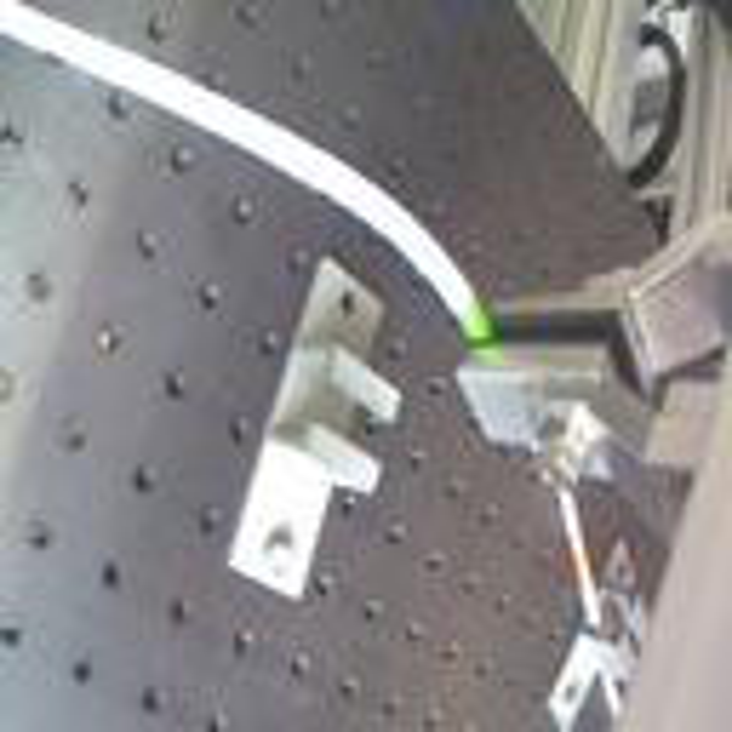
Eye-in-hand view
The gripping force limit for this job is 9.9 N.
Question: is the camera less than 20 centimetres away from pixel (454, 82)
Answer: No.

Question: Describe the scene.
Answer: A dark metal board with a grid of holes fills most of the view, with a pale two-pronged bracket on it. A thick white cable with a green end curves in from the upper left toward grey metal parts on the right. Below those parts, a thinner white and orange piece leads to another small metal bracket.

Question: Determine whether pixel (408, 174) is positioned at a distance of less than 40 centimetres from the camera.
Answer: Yes.

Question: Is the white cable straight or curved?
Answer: The white cable is curved.

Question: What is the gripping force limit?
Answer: 9.9 N

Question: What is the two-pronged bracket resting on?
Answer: The dark board with rows of holes.

